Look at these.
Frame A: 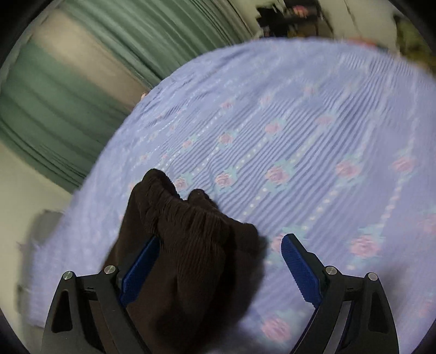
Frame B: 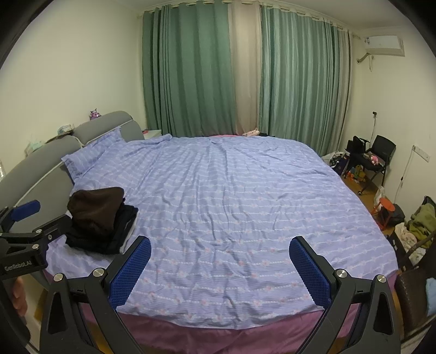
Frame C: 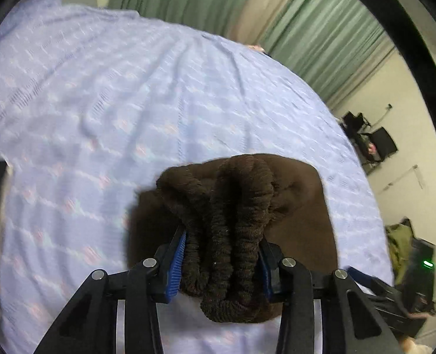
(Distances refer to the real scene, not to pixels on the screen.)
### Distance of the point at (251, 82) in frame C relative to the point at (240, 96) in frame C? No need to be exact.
15 centimetres

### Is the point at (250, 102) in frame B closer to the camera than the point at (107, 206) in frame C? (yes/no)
no

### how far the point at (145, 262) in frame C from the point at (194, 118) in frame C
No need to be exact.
29 centimetres

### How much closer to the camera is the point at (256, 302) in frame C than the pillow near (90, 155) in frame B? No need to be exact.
87 centimetres

